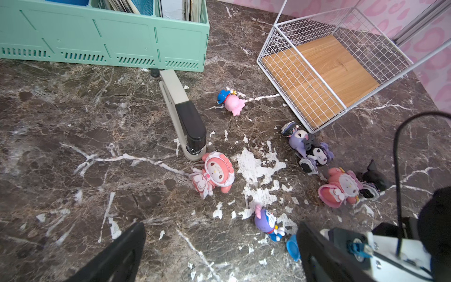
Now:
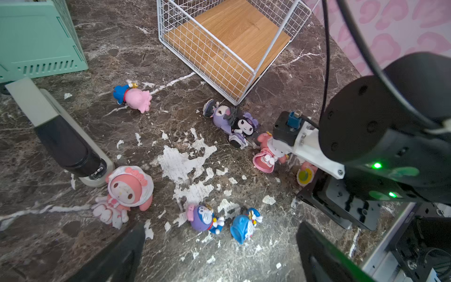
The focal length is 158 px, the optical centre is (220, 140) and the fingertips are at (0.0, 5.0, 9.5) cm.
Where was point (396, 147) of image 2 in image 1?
out of view
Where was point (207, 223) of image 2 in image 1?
[271, 227]
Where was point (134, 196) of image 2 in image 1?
[223, 178]
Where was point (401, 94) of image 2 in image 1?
out of view
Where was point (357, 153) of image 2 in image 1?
out of view
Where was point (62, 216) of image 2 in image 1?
[166, 172]
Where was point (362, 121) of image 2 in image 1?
out of view
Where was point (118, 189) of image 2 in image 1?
[213, 167]
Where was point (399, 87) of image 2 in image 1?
out of view
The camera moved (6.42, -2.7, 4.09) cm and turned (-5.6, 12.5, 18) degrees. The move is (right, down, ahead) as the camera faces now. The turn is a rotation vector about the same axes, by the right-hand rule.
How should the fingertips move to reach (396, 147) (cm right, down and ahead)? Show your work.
Match in image 1: out of view, so can't triangulate
Estimated depth ≈ 8.7 cm
Right of the camera = (x − centre x) × depth ÷ focal length = (396 − 220) × 8.7 ÷ 158 = 9.7 cm
Down from the camera = (y − centre y) × depth ÷ focal length = (147 − 140) × 8.7 ÷ 158 = 0.4 cm
From the fingertips = (right, down, depth) − fingertips = (9.7, 0.4, 8.7) − (0.0, 5.0, 9.5) = (9.7, -4.6, -0.8) cm
Between the fingers? no
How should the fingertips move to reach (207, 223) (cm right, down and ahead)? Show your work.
Match in image 1: (271, 227)
Lens distortion: small
Corrected for the turn = (271, 227) rotated by (5.6, -12.5, -18) degrees = (253, 191)
Shift in x = 253 − 207 = 46 px
Pixels from centre = 253 − 220 = 33 px
Depth = (focal length × move right − pixels from centre × move ahead) ÷ shift = (158 × 6.42 − 33 × 4.09) ÷ 46 = (1014.36 − 134.97) ÷ 46 = 879.39 ÷ 46 = 19.1 cm
Right of the camera ≈ -1.5 cm
Down from the camera ≈ 9.4 cm
From the fingertips = (right, down, depth) − fingertips = (-1.5, 9.4, 19.1) − (0.0, 5.0, 9.5) = (-1.5, 4.4, 9.6) cm
Between the fingers? no
